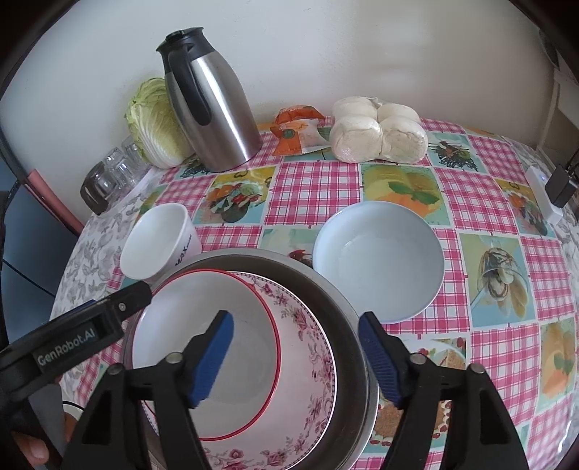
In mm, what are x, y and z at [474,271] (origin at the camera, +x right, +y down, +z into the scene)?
(209, 20, 194)

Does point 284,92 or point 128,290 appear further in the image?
point 284,92

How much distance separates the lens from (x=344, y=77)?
0.351m

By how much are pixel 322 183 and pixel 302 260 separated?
0.396 ft

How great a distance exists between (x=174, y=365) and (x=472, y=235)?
0.315m

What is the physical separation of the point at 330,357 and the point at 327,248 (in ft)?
0.321

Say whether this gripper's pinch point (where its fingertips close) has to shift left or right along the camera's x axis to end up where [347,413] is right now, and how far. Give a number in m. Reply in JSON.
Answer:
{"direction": "right", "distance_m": 0.036}

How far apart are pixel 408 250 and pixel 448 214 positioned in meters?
0.115

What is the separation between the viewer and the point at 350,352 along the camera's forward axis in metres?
0.143

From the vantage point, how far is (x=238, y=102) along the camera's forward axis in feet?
0.981

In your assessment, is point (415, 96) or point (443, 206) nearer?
point (443, 206)

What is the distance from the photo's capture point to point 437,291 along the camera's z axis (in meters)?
0.147

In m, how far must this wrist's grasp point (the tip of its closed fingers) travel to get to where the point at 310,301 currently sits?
0.040

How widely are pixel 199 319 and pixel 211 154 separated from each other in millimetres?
302

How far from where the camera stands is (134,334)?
128 mm

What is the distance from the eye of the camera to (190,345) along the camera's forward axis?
0.080 m

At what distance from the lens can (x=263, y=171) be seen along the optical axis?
0.342 m

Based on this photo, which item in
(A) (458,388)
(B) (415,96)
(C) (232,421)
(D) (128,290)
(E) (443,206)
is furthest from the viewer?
(B) (415,96)

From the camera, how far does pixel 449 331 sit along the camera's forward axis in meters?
0.174

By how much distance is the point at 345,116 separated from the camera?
271 millimetres

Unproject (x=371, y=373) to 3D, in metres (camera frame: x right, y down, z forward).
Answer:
(0.053, 0.082, 0.131)

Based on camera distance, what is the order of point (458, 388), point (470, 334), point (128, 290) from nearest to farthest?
point (458, 388) < point (128, 290) < point (470, 334)

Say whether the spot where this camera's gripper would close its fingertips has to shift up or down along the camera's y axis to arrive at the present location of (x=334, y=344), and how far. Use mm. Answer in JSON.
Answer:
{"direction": "down", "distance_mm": 28}

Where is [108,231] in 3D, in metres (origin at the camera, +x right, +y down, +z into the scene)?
(-0.443, -0.056, 0.392)

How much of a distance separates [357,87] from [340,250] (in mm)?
400

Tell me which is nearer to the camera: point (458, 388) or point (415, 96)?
point (458, 388)

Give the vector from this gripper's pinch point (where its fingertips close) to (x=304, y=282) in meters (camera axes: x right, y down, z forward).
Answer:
(0.007, -0.014, 0.043)
